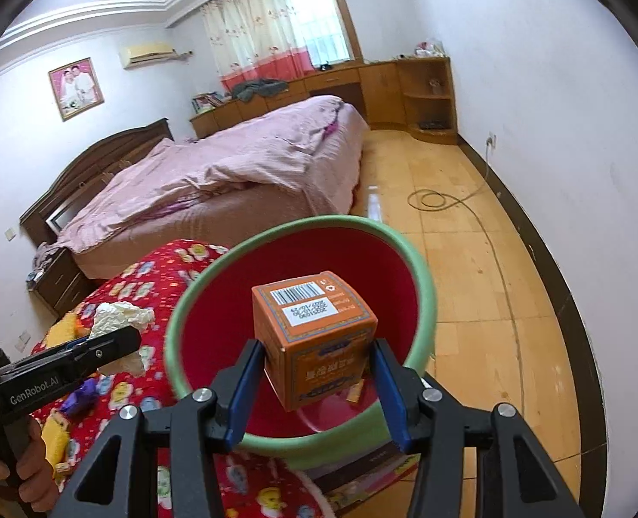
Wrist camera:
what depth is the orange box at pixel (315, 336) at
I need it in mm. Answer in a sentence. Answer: From where the picture was taken, the orange box at pixel (315, 336) is about 96 millimeters away.
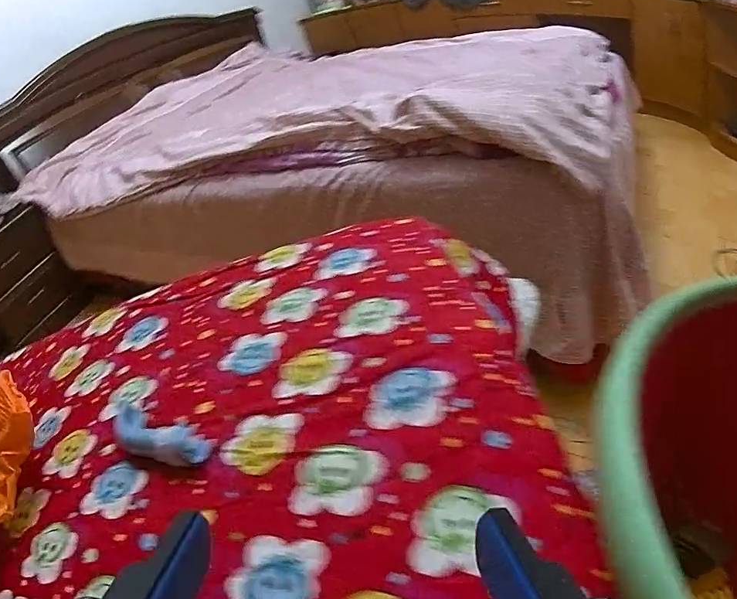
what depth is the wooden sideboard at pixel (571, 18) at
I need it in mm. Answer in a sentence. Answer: From where the picture was taken, the wooden sideboard at pixel (571, 18) is about 2328 millimeters away.
